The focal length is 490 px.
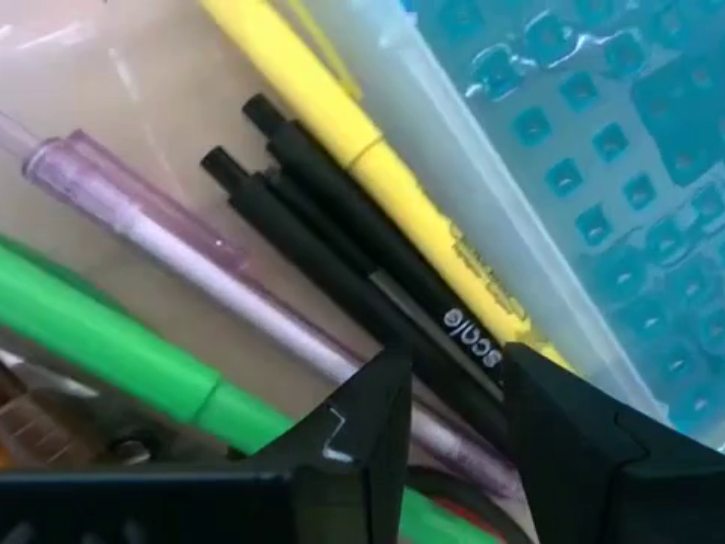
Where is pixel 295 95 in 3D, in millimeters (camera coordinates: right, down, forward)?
(-15, -40, 113)

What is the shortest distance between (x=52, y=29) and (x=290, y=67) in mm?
57

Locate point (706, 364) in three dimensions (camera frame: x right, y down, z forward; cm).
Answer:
(11.6, 3.1, 15.3)

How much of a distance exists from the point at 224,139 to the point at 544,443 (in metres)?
0.101

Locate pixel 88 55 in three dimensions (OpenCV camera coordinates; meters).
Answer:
(-0.064, -0.051, 0.122)

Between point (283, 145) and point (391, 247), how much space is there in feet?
0.116

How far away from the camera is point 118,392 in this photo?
122 millimetres

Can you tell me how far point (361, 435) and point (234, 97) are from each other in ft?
0.313

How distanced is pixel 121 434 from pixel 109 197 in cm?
5.7

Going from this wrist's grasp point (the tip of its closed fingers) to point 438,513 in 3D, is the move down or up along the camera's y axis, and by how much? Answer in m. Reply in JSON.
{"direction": "down", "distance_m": 0.041}

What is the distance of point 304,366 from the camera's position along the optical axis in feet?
0.425

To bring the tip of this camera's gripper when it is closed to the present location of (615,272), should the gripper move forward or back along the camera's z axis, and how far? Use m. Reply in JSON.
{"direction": "forward", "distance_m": 0.037}

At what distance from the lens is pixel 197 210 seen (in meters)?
0.125

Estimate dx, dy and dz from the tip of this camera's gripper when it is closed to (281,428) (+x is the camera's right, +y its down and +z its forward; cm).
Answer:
(-4.0, 1.6, 0.6)

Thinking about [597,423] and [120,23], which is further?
[120,23]

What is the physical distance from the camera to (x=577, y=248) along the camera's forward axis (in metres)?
0.142

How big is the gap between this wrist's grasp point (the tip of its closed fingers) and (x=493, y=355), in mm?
22

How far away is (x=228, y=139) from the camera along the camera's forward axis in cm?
12.7

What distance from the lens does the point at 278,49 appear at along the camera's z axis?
0.111 m

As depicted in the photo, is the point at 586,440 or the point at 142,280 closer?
the point at 586,440

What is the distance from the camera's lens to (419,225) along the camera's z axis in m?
0.117

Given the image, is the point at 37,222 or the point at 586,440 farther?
the point at 37,222

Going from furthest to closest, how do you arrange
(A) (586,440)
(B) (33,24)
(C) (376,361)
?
(B) (33,24)
(C) (376,361)
(A) (586,440)

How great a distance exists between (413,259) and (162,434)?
7.6 centimetres

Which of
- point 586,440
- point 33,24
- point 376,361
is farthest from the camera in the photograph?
point 33,24

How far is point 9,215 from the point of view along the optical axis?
0.118 meters

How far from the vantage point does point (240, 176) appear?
12.3 centimetres
